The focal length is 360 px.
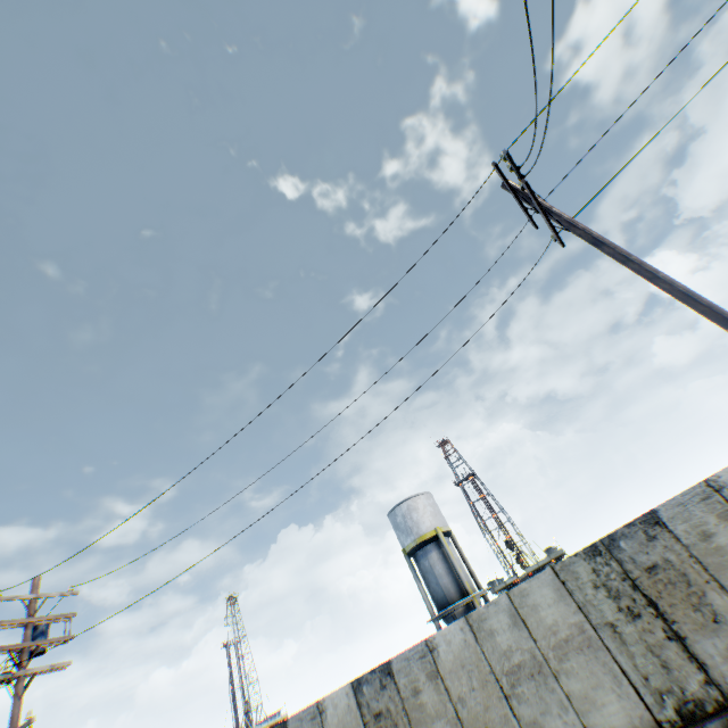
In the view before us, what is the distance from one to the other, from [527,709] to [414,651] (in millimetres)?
2633

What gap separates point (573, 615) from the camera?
7.88 m

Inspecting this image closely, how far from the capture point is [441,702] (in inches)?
334

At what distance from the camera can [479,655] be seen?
8453 millimetres

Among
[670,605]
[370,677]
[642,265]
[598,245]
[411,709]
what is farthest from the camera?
[370,677]

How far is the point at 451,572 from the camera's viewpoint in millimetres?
25828

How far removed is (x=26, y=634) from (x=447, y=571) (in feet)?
75.5

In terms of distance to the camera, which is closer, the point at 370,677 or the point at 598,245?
the point at 598,245

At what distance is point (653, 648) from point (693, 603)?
3.86ft

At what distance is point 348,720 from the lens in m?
9.33

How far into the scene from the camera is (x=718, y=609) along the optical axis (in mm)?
6859

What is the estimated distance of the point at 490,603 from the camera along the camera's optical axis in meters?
8.74

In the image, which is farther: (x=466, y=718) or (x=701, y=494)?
(x=466, y=718)

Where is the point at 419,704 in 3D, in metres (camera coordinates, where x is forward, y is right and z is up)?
(8.69, 1.32, -8.13)

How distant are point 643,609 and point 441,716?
16.7 feet

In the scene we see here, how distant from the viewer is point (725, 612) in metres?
6.80

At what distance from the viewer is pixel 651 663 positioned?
7027 mm

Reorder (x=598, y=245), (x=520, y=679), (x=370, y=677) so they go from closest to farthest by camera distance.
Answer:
1. (x=598, y=245)
2. (x=520, y=679)
3. (x=370, y=677)

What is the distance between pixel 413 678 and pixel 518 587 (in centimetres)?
347

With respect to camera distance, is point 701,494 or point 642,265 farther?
point 701,494

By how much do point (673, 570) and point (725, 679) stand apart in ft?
5.59

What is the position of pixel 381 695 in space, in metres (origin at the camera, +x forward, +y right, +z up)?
(9.16, 0.44, -8.35)

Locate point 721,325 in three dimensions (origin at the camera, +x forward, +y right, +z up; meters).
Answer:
(5.00, 4.91, 0.52)
